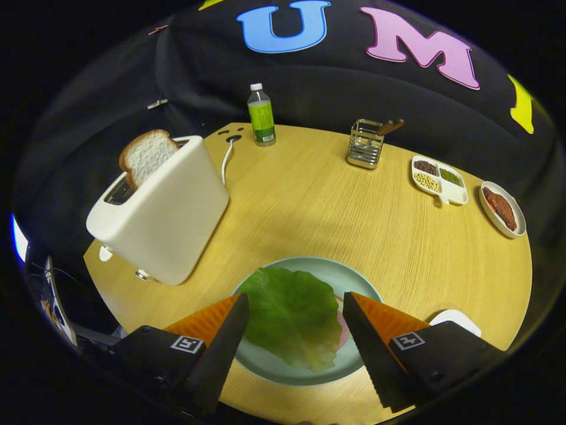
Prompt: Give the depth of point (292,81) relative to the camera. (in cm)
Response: 49.0 cm, roughly.

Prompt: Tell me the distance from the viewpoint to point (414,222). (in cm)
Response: It's 29.6 cm away.

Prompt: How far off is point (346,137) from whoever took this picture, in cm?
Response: 52.8 cm or so.

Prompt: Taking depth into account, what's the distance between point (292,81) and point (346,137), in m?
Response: I'd say 0.282 m.

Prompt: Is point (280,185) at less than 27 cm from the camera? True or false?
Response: False.

